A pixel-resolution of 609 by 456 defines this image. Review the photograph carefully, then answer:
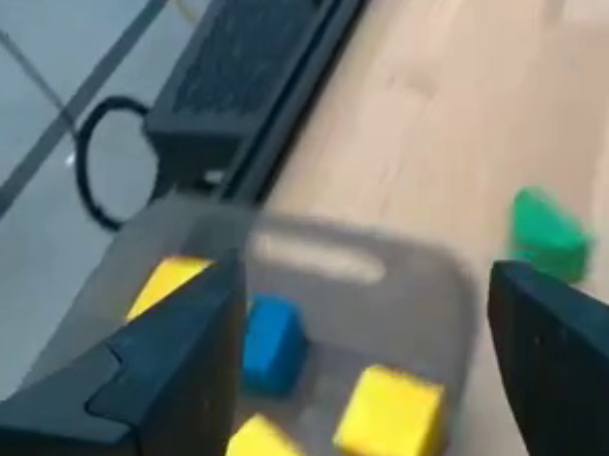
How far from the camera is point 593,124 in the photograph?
34.2 centimetres

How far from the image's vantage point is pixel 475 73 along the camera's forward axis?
38.3 centimetres

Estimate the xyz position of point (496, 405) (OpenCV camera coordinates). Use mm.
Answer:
(77, 71, 271)

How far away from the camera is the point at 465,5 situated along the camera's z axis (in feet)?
1.377

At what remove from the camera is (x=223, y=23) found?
36.17 inches

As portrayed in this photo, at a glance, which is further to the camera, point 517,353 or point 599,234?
point 599,234

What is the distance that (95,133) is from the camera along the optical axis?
161.6 cm

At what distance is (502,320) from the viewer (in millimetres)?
103

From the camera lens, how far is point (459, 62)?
39.1cm

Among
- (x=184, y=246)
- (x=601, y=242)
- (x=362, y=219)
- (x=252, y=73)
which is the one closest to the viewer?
(x=184, y=246)

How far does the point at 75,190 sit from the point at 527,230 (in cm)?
149.4

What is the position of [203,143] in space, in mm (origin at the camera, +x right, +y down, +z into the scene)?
(-124, -104, 817)

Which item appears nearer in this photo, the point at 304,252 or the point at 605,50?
the point at 304,252

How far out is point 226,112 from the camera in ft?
2.669

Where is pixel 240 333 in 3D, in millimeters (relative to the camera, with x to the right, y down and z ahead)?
(-9, 15, 99)

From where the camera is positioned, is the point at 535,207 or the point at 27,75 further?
the point at 27,75

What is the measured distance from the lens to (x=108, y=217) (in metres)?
1.405

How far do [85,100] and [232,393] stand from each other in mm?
1884

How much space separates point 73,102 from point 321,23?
159.8 cm

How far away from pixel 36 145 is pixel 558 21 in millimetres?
1626

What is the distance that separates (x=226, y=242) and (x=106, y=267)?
4.9 cm

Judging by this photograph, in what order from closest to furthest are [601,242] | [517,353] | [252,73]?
[517,353], [601,242], [252,73]
